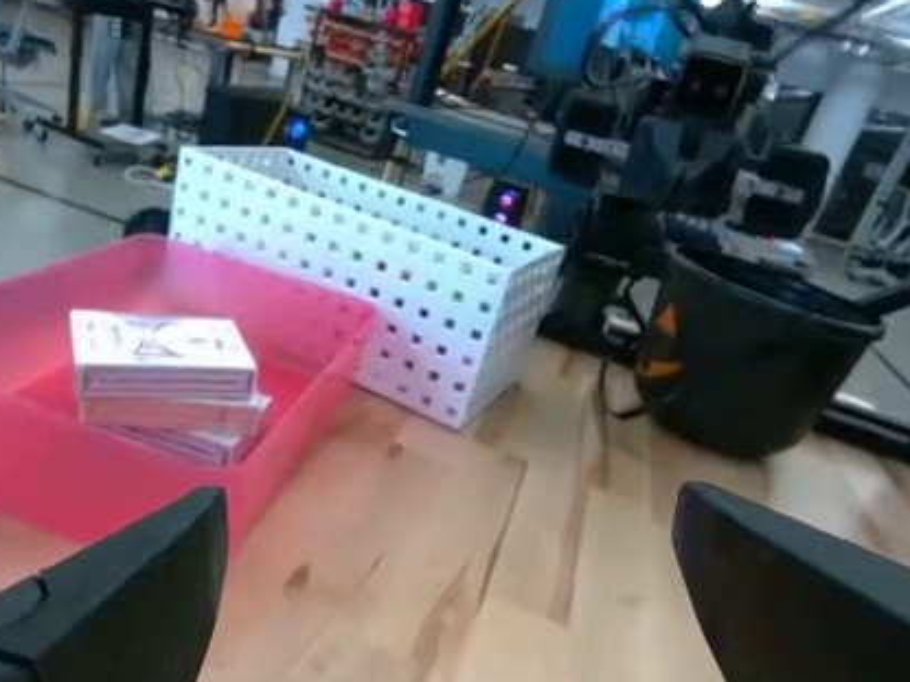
### How far to the side of the end effector does the pink tray at (44,470) lie? Reply in plain English.
Taken left-right from the claw, the pink tray at (44,470) is located 15.8 centimetres to the left.

### Would the hand remain short of the pink tray at (44,470) following a 27 centimetres forward move along its axis? True or false?
False

